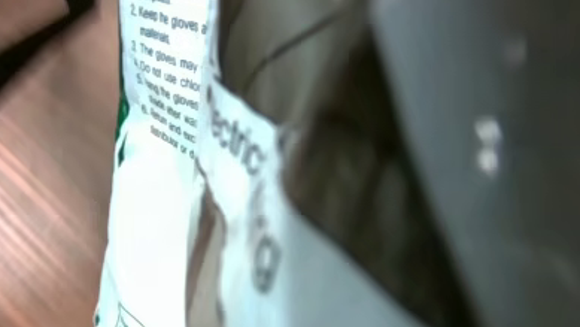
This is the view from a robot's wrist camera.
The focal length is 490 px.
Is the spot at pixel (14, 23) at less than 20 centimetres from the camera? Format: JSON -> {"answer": false}
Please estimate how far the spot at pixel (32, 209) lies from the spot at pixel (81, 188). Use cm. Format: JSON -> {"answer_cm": 4.0}
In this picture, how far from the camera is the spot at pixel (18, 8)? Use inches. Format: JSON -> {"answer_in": 12.1}
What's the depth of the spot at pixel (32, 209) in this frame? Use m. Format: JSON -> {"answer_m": 0.302}
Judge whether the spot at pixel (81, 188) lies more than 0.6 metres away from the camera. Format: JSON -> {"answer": false}
